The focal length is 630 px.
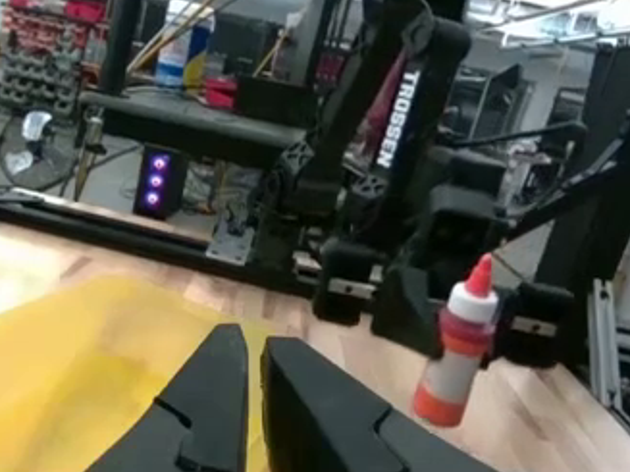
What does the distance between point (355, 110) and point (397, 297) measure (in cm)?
27.6

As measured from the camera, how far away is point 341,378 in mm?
86

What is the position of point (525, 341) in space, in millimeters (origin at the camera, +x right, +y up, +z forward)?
(154, -80, 501)

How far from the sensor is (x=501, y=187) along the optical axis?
0.521 metres

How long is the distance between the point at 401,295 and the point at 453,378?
0.072 metres

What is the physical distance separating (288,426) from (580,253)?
0.792 m

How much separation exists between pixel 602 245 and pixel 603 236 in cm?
1.2

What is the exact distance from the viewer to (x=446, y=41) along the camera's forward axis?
1.843ft

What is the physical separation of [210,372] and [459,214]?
1.352ft

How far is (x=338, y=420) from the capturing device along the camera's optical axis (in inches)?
2.88

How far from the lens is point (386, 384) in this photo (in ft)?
2.244

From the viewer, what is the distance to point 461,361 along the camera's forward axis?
1.379 ft

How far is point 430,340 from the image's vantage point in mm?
439

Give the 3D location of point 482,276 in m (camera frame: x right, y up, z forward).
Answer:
(0.102, -0.025, 0.413)

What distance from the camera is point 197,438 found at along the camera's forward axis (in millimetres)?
65

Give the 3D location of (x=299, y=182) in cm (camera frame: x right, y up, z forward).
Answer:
(-2.1, 6.3, 73.9)

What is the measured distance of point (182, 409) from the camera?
2.84 inches
